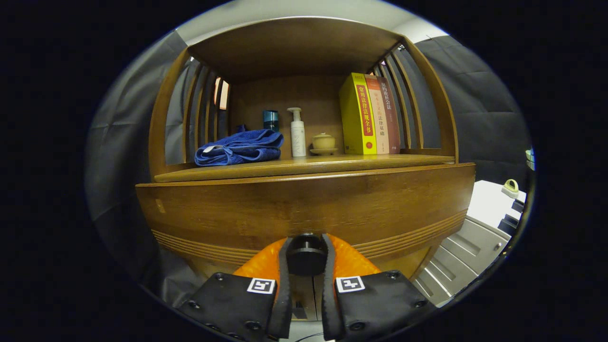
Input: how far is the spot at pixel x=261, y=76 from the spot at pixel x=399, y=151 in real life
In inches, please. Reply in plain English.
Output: About 23.4 in apart.
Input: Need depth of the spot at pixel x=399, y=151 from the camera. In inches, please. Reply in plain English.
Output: I'd estimate 14.8 in.
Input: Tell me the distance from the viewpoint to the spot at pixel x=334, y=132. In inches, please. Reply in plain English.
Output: 20.4 in.
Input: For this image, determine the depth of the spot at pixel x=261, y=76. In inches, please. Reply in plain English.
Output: Roughly 18.9 in.
